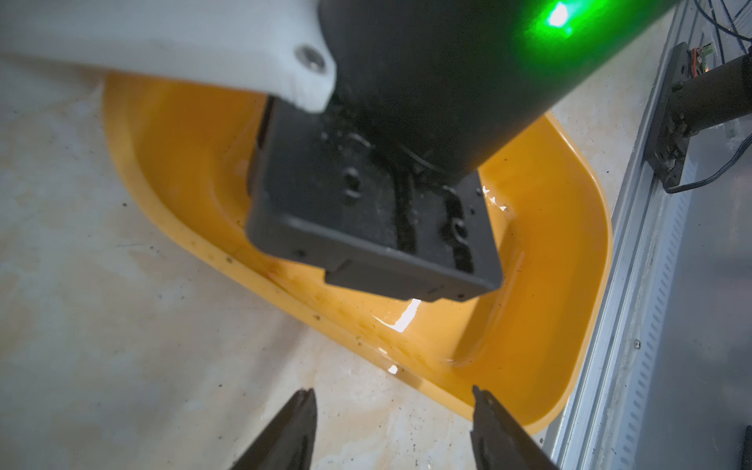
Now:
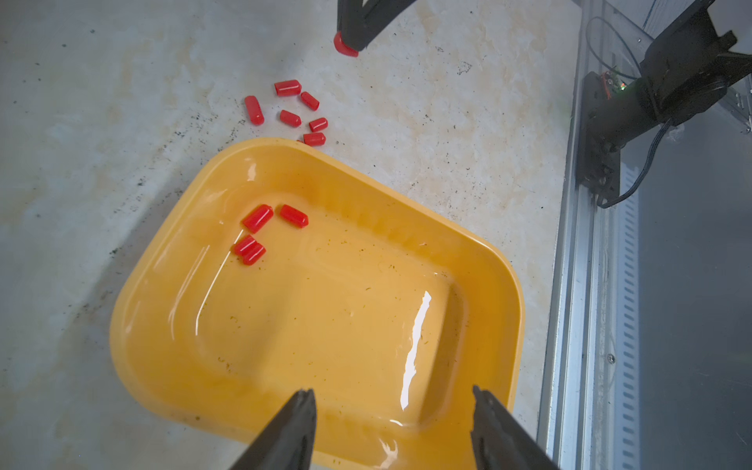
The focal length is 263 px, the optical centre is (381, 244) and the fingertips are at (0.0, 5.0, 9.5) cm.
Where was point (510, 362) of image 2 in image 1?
[584, 321]
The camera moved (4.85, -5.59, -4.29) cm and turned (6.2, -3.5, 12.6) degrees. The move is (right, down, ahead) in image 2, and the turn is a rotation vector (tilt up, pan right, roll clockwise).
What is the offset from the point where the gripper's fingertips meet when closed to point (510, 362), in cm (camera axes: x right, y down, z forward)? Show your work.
Same point in image 1: (584, 321)
Lens distortion: small
With the camera's turn undone = (584, 321) rotated by (-6.2, 3.5, -12.6) degrees = (634, 305)
Parallax in x = 634 - 510 = 124 px
Pixels from centre = 634 - 381 = 253 px
Depth = (focal length * move right - pixels from centre * move ahead) / parallax = (263 * 4.85 - 253 * (-4.29)) / 124 = (1275.55 - (-1085.37)) / 124 = 2360.92 / 124 = 19.0 cm
Right of the camera: about 9.4 cm
Down from the camera: about 8.0 cm
Offset = (right, down, depth) - fingertips = (9.4, 8.0, 19.0) - (0.0, 5.0, 9.5) = (9.4, 3.0, 9.5) cm
Between the fingers? no
